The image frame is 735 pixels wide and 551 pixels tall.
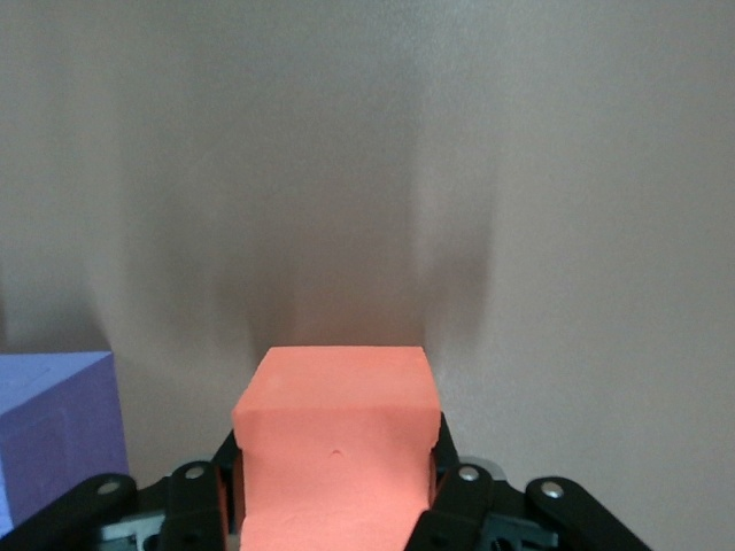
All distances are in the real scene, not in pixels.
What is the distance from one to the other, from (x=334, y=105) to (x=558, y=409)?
0.15m

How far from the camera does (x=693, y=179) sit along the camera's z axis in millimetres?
169

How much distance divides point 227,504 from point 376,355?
0.232 feet

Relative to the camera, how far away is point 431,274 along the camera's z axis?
176 mm

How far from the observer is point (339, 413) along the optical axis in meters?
0.12

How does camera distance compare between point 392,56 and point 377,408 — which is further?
point 392,56

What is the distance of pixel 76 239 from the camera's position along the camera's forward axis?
0.18m

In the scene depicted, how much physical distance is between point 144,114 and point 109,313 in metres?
0.08

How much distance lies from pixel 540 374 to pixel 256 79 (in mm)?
161

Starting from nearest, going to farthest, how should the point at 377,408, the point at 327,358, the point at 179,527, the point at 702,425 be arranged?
1. the point at 179,527
2. the point at 377,408
3. the point at 327,358
4. the point at 702,425

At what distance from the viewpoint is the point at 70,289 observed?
0.18 m

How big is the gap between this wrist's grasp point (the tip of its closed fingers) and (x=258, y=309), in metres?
0.06

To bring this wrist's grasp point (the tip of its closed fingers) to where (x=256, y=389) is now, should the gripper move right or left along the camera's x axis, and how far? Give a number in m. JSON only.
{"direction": "left", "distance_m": 0.024}

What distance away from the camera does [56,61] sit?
16.6 centimetres

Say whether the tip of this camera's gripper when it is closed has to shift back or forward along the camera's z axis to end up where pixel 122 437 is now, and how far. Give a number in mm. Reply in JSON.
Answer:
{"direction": "forward", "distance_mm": 25}

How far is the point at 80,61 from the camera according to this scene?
0.543 feet

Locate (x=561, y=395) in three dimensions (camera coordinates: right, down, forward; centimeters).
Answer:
(7.8, 4.8, 18.3)

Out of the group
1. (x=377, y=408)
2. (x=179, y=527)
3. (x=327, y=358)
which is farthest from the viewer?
(x=327, y=358)

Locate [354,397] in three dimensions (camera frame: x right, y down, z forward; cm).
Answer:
(-0.5, 3.4, 12.9)

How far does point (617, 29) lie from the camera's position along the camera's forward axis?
0.16m

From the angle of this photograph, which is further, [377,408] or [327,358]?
[327,358]

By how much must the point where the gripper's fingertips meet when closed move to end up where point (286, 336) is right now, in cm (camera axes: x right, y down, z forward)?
(-2.4, -3.9, 1.7)

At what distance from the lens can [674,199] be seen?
0.559 ft

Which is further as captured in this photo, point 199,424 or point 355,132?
point 199,424

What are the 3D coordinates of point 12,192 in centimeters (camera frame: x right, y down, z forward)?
(-14.1, -3.5, 17.4)

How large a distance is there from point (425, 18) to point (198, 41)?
8.5 cm
